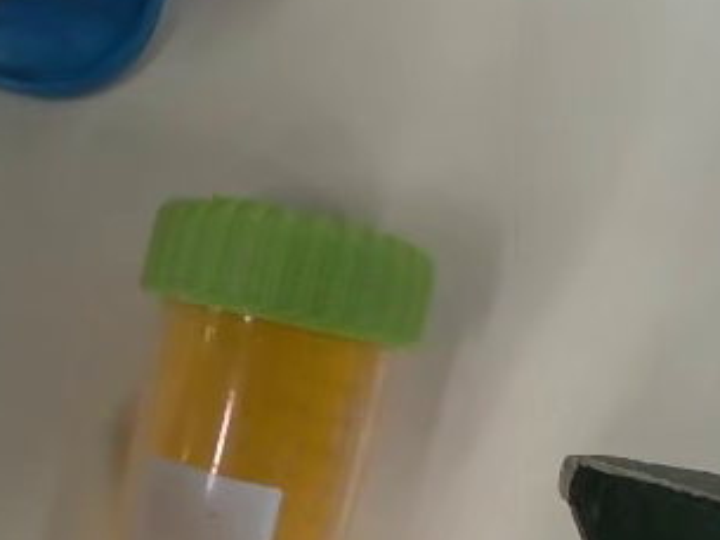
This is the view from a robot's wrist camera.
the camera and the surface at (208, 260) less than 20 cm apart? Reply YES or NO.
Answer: YES
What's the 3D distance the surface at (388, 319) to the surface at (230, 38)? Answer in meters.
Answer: Around 0.054 m, point to point.
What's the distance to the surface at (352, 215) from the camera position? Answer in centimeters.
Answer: Approximately 14.2 cm.
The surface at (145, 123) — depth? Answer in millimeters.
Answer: Close to 143 mm.
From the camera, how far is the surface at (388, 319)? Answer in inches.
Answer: 4.7 in, roughly.
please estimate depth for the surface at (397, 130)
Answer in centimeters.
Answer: Roughly 14.4 cm.
